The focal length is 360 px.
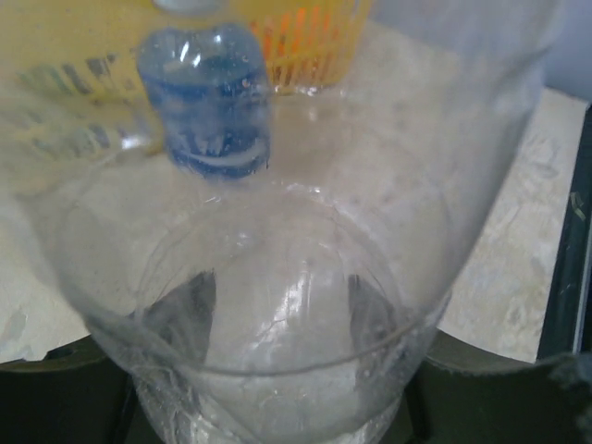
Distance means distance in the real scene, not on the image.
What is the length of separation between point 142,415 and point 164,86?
0.133m

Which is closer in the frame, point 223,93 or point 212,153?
point 223,93

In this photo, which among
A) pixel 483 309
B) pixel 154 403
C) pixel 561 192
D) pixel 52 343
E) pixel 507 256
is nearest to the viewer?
pixel 154 403

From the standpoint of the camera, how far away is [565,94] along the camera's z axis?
1.485 feet

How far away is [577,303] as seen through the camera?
0.294 metres

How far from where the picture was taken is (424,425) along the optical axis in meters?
0.062

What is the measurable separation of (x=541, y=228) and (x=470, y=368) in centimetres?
33.3

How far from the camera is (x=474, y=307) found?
28.2 cm

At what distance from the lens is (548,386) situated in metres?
0.036

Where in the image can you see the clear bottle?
(277,277)

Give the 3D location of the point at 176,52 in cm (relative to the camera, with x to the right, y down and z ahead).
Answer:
(-5.5, -7.6, 15.7)

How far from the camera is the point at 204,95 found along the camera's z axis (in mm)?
162

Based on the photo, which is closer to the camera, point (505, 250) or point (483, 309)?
point (483, 309)

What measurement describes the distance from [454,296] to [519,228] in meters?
0.103

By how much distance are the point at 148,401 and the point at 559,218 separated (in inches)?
15.01

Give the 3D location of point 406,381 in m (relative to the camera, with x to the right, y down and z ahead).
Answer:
(0.021, 0.031, 0.072)

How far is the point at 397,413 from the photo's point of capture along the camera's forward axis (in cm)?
7.8

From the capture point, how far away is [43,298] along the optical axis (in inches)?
10.25
